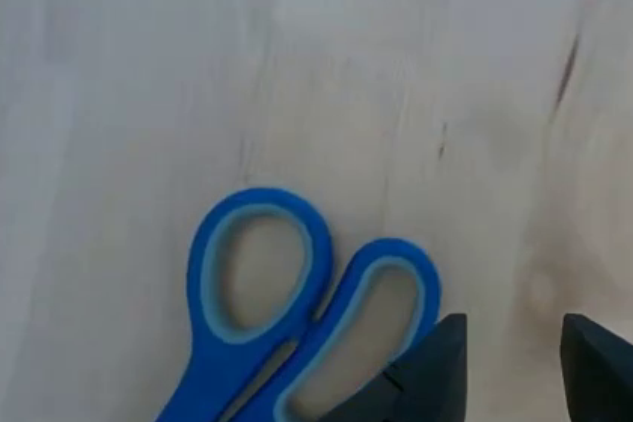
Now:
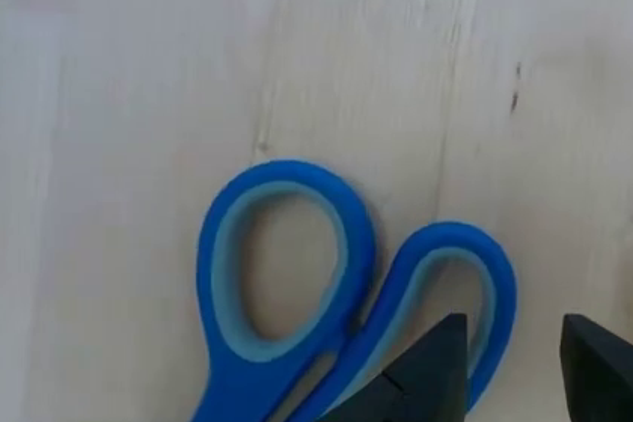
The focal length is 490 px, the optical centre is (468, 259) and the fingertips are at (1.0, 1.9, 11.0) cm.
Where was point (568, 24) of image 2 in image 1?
[481, 98]
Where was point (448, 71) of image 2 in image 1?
[393, 125]
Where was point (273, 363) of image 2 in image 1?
[247, 346]
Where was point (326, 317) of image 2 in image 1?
[292, 310]
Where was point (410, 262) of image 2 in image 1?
[361, 268]
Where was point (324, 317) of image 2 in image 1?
[291, 310]
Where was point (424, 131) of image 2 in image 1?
[372, 171]
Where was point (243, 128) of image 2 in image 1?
[230, 163]
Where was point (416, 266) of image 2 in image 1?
[365, 270]
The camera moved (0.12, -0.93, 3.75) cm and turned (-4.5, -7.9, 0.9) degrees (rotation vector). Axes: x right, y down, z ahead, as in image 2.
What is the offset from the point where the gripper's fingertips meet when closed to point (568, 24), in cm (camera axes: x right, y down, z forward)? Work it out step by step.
Same point in image 1: (481, 98)
Lens distortion: small
Without the rotation = (481, 98) rotated by (4.5, 7.9, -0.9) degrees = (548, 51)
Shift in y = 51 − 24 = 27 px
Pixels from centre = 51 − 259 = -208 px
Depth = (focal length × move down − pixels from centre × move ahead) ÷ shift = (490 × (-0.93) − (-208) × 3.75) ÷ 27 = (-455.7 − (-780)) ÷ 27 = 324.3 ÷ 27 = 12.0 cm
Right of the camera = (x − centre x) × depth ÷ focal length = (568 − 468) × 12.0 ÷ 490 = 2.4 cm
Down from the camera = (y − centre y) × depth ÷ focal length = (24 − 259) × 12.0 ÷ 490 = -5.8 cm
From the fingertips = (right, down, depth) − fingertips = (2.4, -5.8, 12.0) − (1.0, 1.9, 11.0) = (1.4, -7.7, 1.0) cm
Between the fingers? no
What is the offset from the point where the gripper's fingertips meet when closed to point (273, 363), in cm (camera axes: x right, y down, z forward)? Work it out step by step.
Same point in image 1: (247, 346)
Lens distortion: small
Without the rotation = (247, 346) rotated by (4.5, 7.9, -0.9) degrees = (327, 306)
Shift in y = 306 − 363 = -57 px
Pixels from centre = 306 − 259 = 47 px
Depth = (focal length × move down − pixels from centre × move ahead) ÷ shift = (490 × (-0.93) − 47 × 3.75) ÷ (-57) = (-455.7 − 176.25) ÷ (-57) = -631.95 ÷ (-57) = 11.1 cm
Right of the camera = (x − centre x) × depth ÷ focal length = (273 − 468) × 11.1 ÷ 490 = -4.4 cm
Down from the camera = (y − centre y) × depth ÷ focal length = (363 − 259) × 11.1 ÷ 490 = 2.4 cm
From the fingertips = (right, down, depth) − fingertips = (-4.4, 2.4, 11.1) − (1.0, 1.9, 11.0) = (-5.4, 0.5, 0.1) cm
Between the fingers? no
